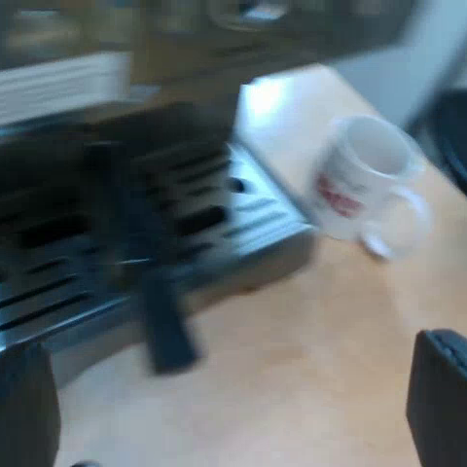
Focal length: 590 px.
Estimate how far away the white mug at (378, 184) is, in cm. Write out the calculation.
True size ≈ 11.3 cm
Edge pixels: (359, 239), (399, 128)
Size in pixels = √((399 − 359)² + (239 − 128)²) = 118 px
Distance = focal length × true size / size in pixels = 590 × 11.3 / 118 = 56.5 cm
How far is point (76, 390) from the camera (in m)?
0.411
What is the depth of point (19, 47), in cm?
20.3
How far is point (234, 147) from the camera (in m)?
0.533
